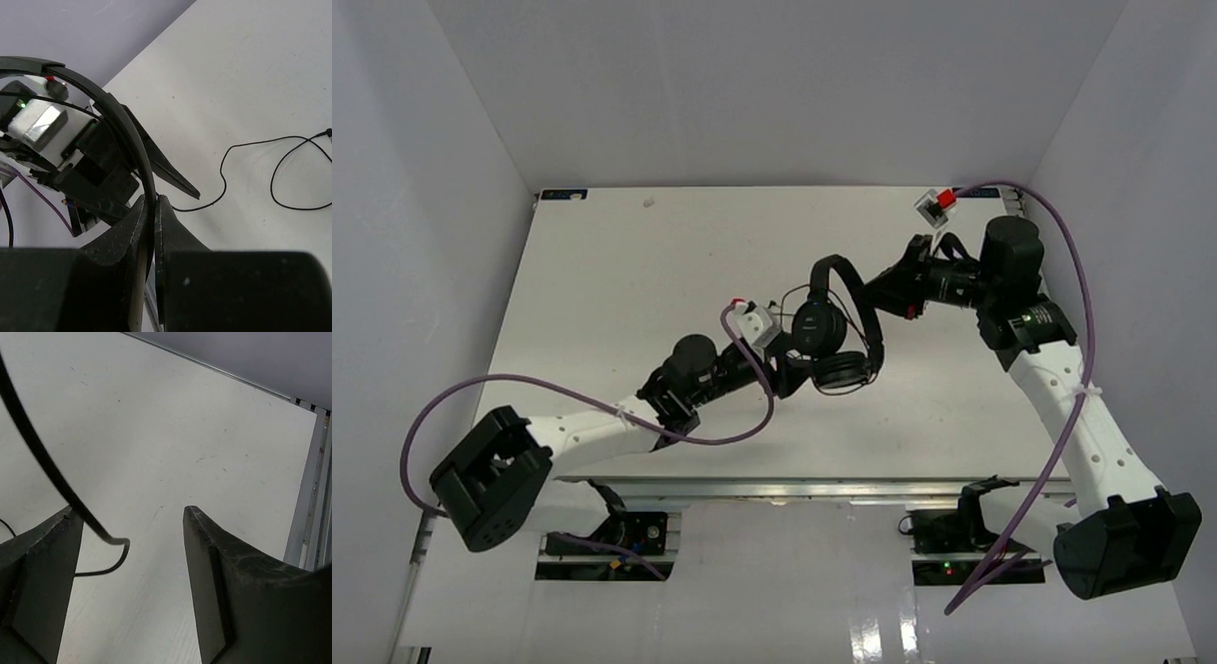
[INFO] measured fingertip distance to the metal rail at column 314, row 498: 38 cm
